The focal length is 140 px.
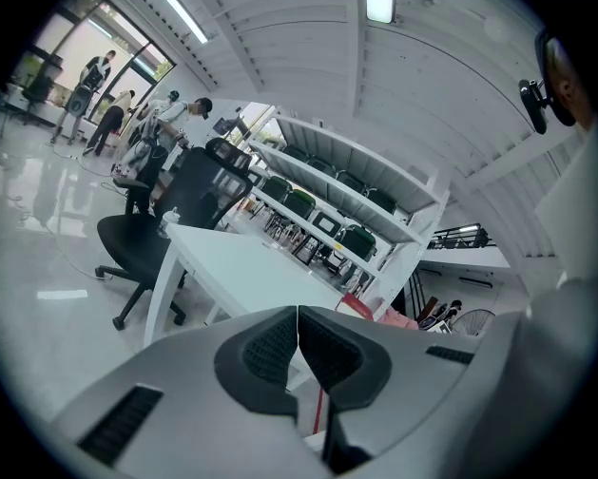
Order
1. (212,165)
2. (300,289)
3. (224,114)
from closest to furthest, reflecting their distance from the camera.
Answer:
(300,289) → (212,165) → (224,114)

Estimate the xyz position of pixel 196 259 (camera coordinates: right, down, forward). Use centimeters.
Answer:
(-23.6, 4.8, 28.9)

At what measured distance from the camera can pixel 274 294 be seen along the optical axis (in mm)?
397

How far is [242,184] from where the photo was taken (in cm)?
91.8

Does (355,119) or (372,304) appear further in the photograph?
(355,119)

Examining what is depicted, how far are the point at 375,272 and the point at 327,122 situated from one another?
232.9 centimetres

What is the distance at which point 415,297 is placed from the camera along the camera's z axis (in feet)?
12.784

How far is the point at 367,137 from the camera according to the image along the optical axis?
174.6cm

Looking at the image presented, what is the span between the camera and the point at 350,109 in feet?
5.299

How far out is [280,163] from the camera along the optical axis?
1.609 meters

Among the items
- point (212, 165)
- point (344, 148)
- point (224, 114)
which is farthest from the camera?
point (224, 114)

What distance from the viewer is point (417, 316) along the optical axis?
3.217 metres

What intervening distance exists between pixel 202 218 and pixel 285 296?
0.785m

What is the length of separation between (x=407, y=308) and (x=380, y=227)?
14.615 feet

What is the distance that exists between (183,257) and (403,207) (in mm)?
2088

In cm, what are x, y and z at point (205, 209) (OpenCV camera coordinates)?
(-61.3, -19.5, 83.9)

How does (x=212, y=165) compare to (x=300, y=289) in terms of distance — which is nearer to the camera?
(x=300, y=289)

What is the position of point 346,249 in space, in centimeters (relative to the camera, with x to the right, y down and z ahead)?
(38.0, 8.1, 111.9)

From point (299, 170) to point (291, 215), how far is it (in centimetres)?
60.7

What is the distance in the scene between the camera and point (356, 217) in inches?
65.01

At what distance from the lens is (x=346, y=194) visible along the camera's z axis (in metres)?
1.262

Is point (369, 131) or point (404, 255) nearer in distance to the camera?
point (404, 255)

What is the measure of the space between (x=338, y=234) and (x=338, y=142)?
3.101 ft
